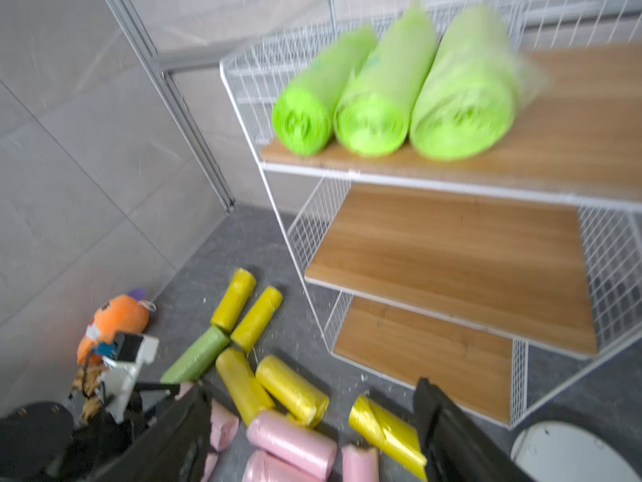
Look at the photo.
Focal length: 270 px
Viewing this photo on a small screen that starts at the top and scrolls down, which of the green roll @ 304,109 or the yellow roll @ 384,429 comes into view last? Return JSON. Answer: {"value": "the yellow roll"}
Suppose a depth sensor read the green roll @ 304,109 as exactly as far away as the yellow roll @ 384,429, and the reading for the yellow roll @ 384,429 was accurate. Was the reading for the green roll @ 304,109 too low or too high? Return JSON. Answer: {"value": "too high"}
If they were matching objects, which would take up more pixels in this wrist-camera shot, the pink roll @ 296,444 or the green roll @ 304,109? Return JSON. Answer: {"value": "the green roll"}
